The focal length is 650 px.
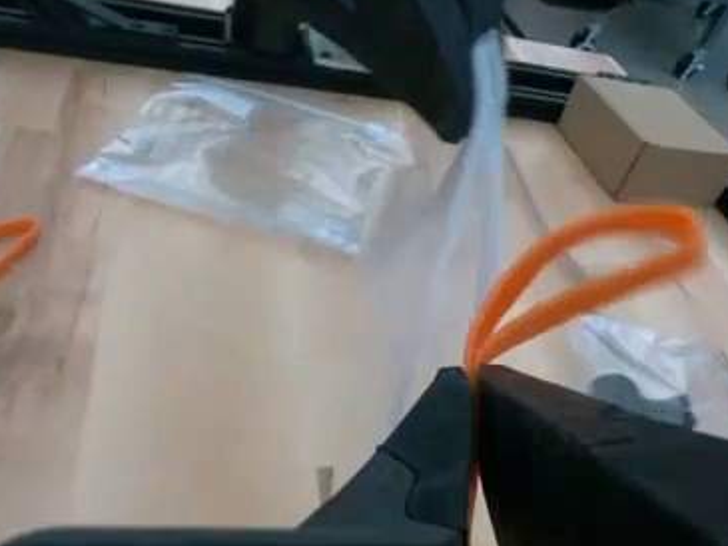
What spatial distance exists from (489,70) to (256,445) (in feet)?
0.631

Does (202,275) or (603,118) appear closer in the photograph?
(202,275)

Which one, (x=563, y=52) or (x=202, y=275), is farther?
(x=563, y=52)

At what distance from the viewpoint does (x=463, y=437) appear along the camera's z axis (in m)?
0.078

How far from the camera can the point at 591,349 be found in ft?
1.170

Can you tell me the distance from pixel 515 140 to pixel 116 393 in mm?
372

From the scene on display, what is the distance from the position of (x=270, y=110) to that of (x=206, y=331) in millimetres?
213

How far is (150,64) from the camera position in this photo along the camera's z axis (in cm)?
47.4

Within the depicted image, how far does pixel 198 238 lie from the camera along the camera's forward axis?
0.354 metres

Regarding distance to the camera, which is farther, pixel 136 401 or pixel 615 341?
pixel 615 341

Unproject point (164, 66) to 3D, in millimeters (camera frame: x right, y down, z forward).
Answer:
(-143, -149, 475)

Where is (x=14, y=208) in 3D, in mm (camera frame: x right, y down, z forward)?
(-178, -33, 342)

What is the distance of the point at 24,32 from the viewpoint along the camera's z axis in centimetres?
44.9

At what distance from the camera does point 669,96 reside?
0.539 metres

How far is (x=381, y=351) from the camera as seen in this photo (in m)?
0.323

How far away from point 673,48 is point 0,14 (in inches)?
132.61

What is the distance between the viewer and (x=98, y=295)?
1.019 feet
